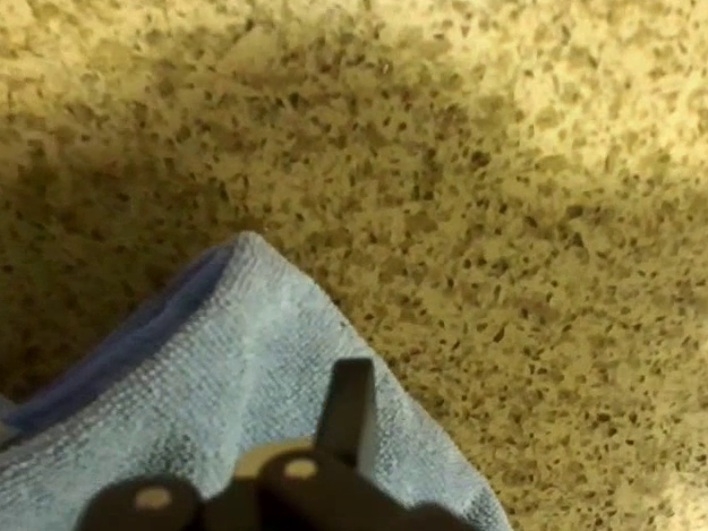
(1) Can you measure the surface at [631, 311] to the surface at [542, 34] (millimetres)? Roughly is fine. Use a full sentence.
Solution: A straight line from the surface at [631, 311] to the surface at [542, 34] would be 86 millimetres long.
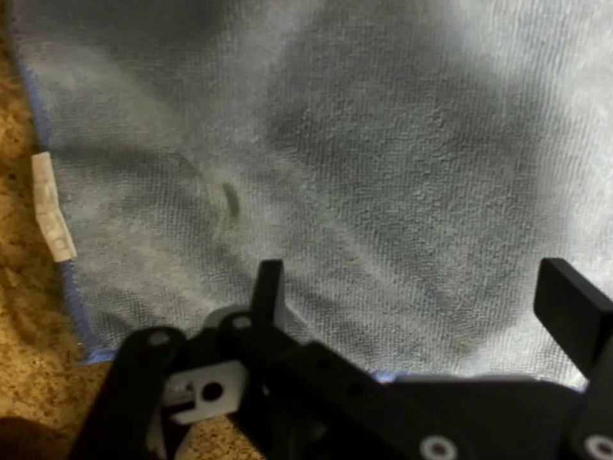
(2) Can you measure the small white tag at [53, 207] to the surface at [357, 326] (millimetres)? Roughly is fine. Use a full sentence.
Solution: A straight line from the small white tag at [53, 207] to the surface at [357, 326] would be 142 millimetres long.
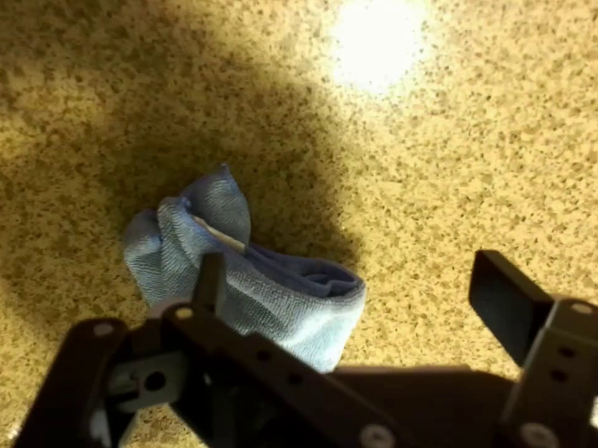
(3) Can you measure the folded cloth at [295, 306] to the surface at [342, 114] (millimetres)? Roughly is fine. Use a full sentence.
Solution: A straight line from the folded cloth at [295, 306] to the surface at [342, 114] would be 129 millimetres long.
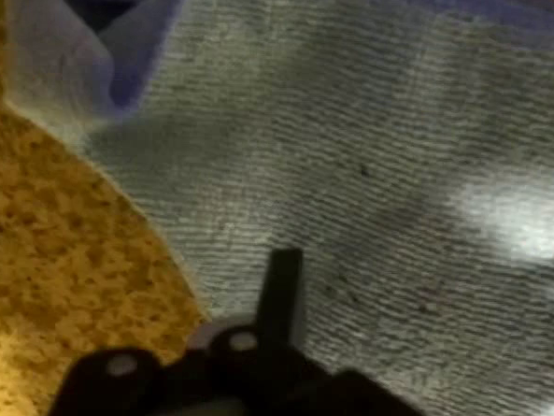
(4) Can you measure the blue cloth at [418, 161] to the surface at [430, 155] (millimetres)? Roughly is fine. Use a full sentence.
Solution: A straight line from the blue cloth at [418, 161] to the surface at [430, 155] would be 3 millimetres long.
